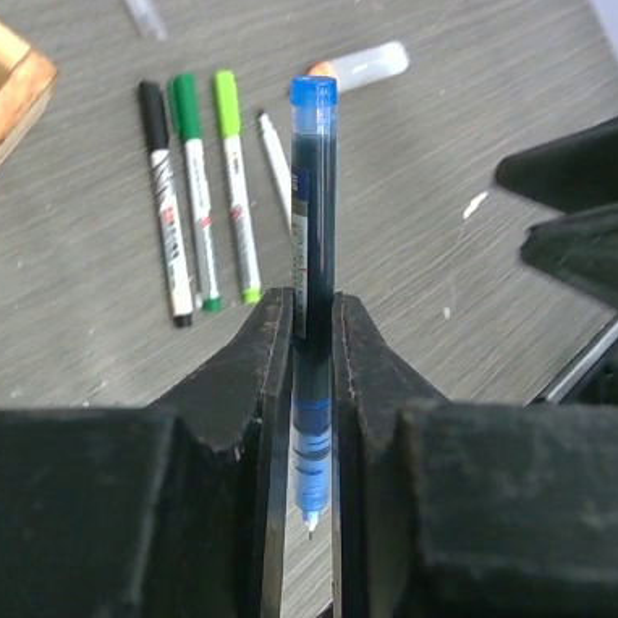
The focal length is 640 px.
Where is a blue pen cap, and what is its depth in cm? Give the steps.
Position in the image: (313, 93)
Edge pixels: (314, 76), (314, 135)
Size in the image = 135 - 76 = 59 px
True size ≈ 1.1 cm
Depth = focal length · true size / size in the image = 640 · 1.1 / 59 = 11.9 cm
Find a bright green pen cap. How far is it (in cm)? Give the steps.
Position in the image: (227, 101)
Edge pixels: (223, 70), (232, 136)
Size in the image = √((232 - 223)² + (136 - 70)²) = 67 px
True size ≈ 4.1 cm
Depth = focal length · true size / size in the image = 640 · 4.1 / 67 = 39.2 cm
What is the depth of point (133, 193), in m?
0.35
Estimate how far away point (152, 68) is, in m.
0.37
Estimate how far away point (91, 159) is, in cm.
34.5
